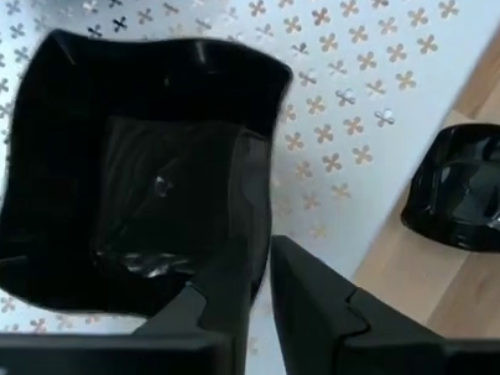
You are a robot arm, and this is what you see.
How far is the white perforated platform at <350, 72> in front of your fingers, counting only the direction they point? Answer in millimeters. Just the number.
63
Looking at the gripper, is the white perforated platform at <350, 72> off to its left or its right?
right
Which way is the squarish mini plate at <128, 172> from the fingertips, left or right, and how far? Answer in millimeters.
left: 48
After going 60 millimeters forward, am I still short of the squarish mini plate at <128, 172>?
no
